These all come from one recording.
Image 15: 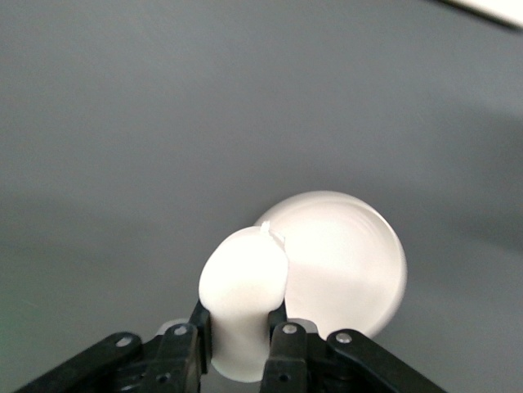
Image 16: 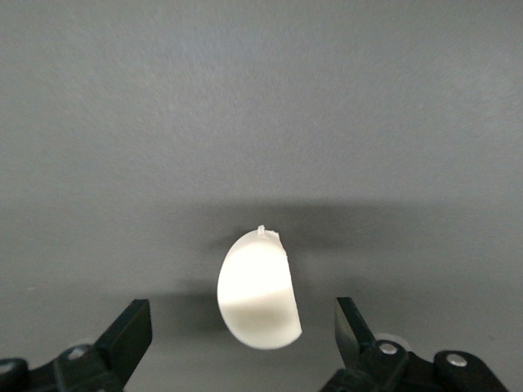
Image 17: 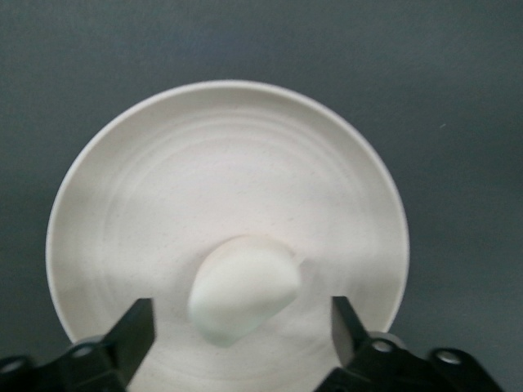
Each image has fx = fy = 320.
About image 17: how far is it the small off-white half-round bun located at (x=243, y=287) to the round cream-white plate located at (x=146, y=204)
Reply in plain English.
About 3.0 inches, straight-line.
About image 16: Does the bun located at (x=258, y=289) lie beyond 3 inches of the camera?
Yes.
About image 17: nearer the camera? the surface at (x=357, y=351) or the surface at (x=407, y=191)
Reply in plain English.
Looks like the surface at (x=357, y=351).
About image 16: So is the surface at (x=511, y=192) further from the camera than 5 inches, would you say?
Yes.
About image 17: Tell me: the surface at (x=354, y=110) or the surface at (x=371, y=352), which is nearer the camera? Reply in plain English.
The surface at (x=371, y=352) is nearer the lens.
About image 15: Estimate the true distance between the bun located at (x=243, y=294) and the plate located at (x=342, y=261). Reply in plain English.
11.5 inches
